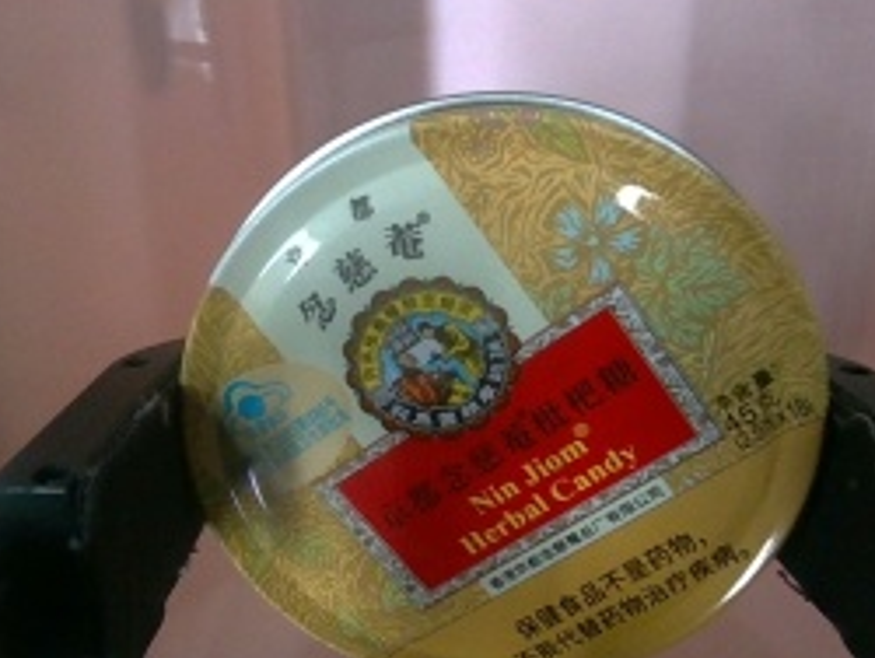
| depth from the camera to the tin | 7.9 centimeters |
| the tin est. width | 6.6 centimeters |
